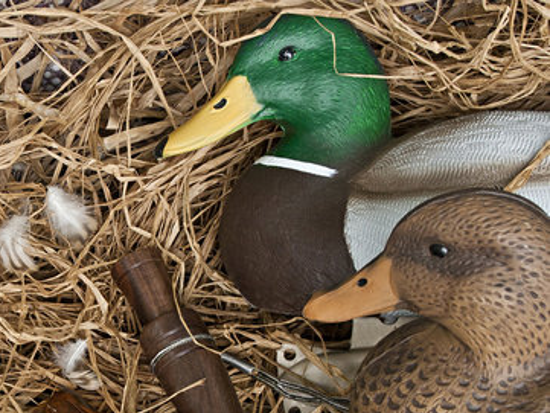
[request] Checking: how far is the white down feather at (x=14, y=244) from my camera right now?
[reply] 0.644 metres from the camera.
